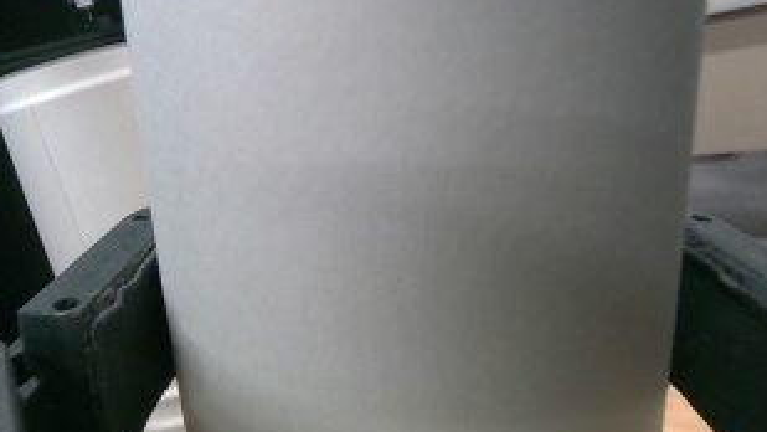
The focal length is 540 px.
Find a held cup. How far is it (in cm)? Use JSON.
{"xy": [413, 192], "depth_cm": 5.5}
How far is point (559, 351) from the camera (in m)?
0.061
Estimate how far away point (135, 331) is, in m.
0.072
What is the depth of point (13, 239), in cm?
126.5
